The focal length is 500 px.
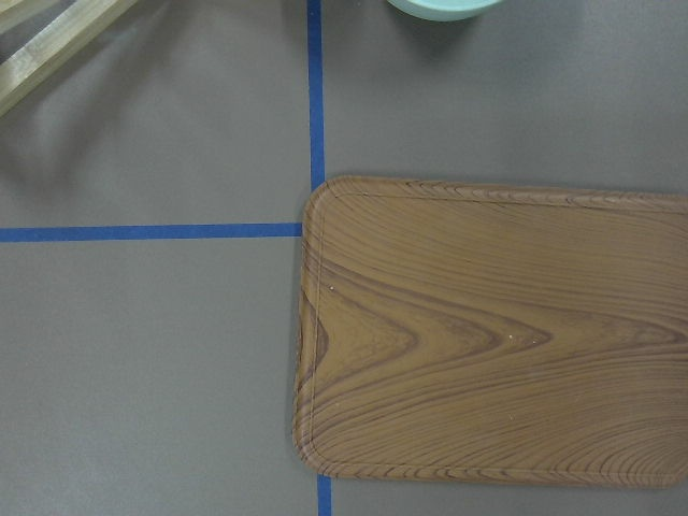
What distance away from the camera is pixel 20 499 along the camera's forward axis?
0.36 m

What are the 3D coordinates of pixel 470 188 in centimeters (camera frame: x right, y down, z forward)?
(9.1, -5.2, 36.2)

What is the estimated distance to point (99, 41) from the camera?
364 mm

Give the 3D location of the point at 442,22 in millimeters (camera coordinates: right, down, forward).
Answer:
(73, -178, 372)

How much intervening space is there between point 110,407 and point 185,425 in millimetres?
56

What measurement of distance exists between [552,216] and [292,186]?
7.46 inches

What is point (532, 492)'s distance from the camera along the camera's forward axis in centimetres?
37.2

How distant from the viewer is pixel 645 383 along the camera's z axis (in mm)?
365

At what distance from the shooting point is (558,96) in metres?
0.37

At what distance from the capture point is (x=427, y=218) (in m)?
0.36

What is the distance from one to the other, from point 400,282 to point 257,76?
184 mm

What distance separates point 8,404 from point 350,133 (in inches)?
12.62

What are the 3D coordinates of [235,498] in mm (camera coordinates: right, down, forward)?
(-80, 174, 367)

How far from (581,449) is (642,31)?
0.32m

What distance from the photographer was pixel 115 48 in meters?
0.36

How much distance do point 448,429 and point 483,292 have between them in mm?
102

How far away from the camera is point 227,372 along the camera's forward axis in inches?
14.46

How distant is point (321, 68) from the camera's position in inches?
14.55
